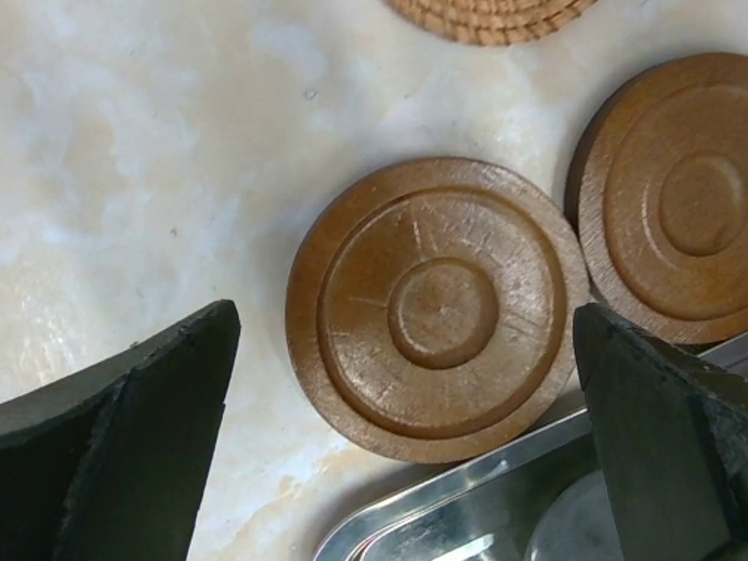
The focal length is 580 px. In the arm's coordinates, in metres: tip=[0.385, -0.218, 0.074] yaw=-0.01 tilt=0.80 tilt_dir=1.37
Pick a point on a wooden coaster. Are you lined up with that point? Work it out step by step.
Wooden coaster: pixel (437, 309)
Spot straight below the gripper: (380, 288)
Gap right in the image ~ 0.020 m
Gap up in the image ~ -0.009 m
Image right, in the arm's axes = (cos(yaw), sin(yaw)) = (cos(-0.01), sin(-0.01)) = (1.000, -0.010)
Image up, in the arm's axes = (-sin(yaw), cos(yaw)) = (0.010, 1.000)
Move = gap right * image right + gap up * image up = 0.020 * (1.000, -0.010) + (-0.009) * (0.010, 1.000) = (0.020, -0.009) m
Target = tip + move = (0.385, -0.218) + (0.020, -0.009) = (0.405, -0.227) m
Length of the move = sqrt(0.020**2 + (-0.009)**2) = 0.022 m
Lined up (within 0.02 m)? 0.022 >= 0.02, so no
